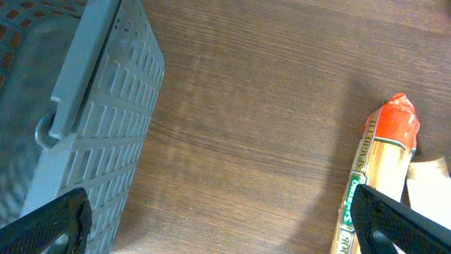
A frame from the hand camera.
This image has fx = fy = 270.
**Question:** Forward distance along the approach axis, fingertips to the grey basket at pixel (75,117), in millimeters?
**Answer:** 61 mm

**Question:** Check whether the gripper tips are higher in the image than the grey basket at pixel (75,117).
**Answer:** no

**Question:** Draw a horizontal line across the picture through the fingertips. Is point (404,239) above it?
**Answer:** no

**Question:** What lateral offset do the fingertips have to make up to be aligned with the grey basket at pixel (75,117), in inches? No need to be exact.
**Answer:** 3 in to the left

